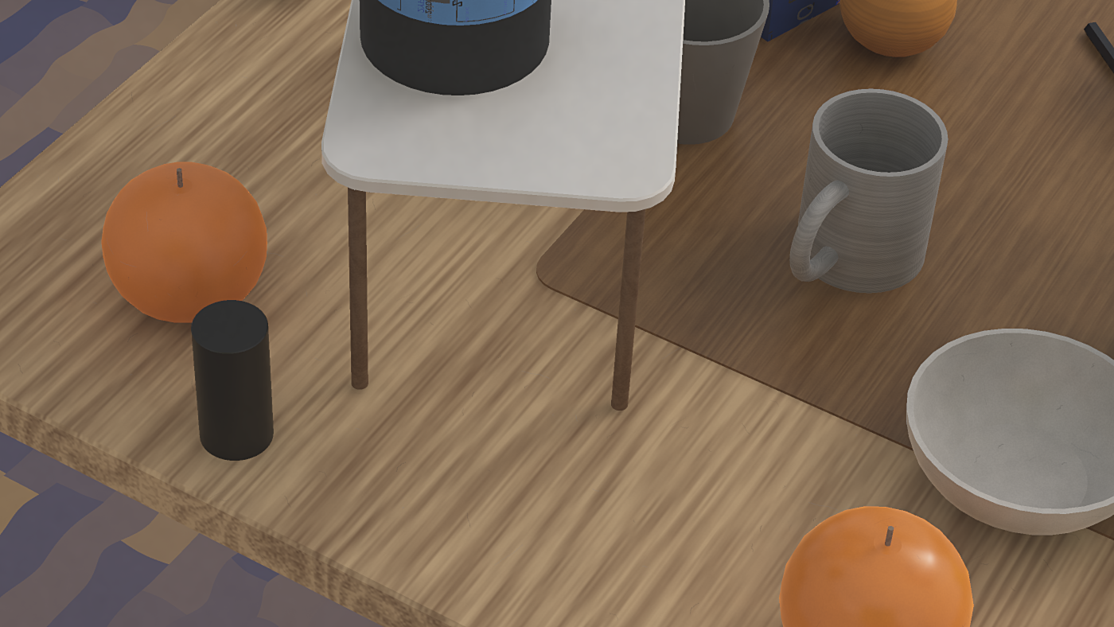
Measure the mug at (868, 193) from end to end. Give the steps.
Physical size ≈ 10.2 cm
Endpoints: (852, 291), (887, 90)
Size in the image = √((887 − 852)² + (291 − 90)²) = 204 px
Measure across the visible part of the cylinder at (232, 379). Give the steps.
Physical size ≈ 3.4 cm
Endpoints: (195, 382), (270, 378)
Size in the image = √((270 − 195)² + (382 − 378)²) = 75 px
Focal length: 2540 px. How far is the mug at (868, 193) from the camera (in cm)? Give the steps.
Distance from the camera = focal length × physical size / size in the image = 2540 × 10.2 / 204 = 127.0 cm
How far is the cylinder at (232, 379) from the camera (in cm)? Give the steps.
Distance from the camera = focal length × physical size / size in the image = 2540 × 3.4 / 75 = 115.1 cm
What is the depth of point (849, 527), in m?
1.077
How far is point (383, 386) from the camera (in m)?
1.226
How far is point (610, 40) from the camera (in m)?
1.181
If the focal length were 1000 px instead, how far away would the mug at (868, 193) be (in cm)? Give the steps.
Distance from the camera = focal length × physical size / size in the image = 1000 × 10.2 / 204 = 50.0 cm
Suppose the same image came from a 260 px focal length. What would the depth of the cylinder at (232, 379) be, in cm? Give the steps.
Distance from the camera = focal length × physical size / size in the image = 260 × 3.4 / 75 = 11.8 cm
